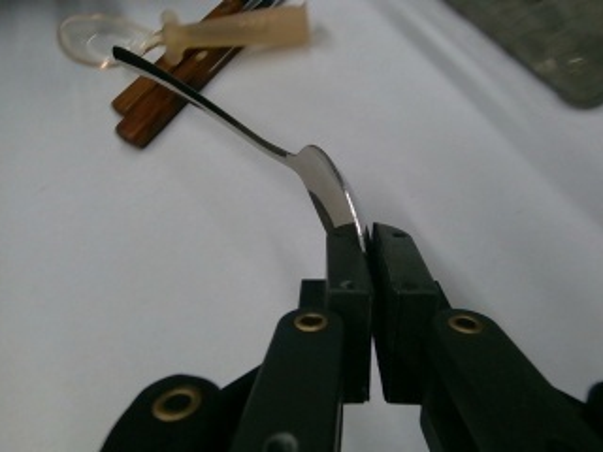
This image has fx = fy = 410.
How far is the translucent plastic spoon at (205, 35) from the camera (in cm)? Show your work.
Physical span ≈ 12.6 cm
Endpoints: (59, 42), (307, 31)
Span in pixels = √((307 − 59)² + (42 − 31)²) = 248 px
Depth = focal length × physical span / span in pixels = 410 × 12.6 / 248 = 20.8 cm
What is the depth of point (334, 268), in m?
0.082
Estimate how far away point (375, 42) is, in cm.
21.3
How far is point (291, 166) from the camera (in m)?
0.173
